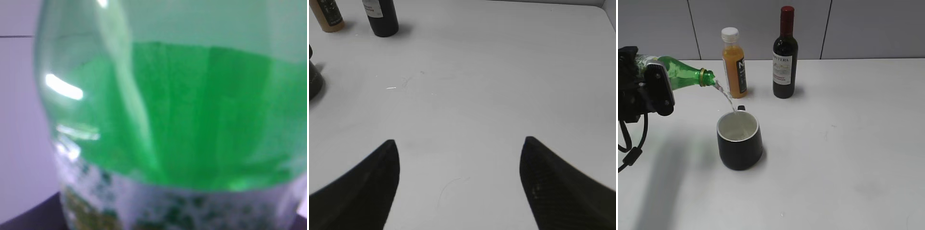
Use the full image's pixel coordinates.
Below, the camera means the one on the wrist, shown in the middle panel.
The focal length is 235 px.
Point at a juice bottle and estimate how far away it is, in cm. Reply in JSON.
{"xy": [327, 15], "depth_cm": 51.0}
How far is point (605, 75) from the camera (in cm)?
44.6
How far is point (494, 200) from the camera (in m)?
0.305
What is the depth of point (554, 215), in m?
0.087
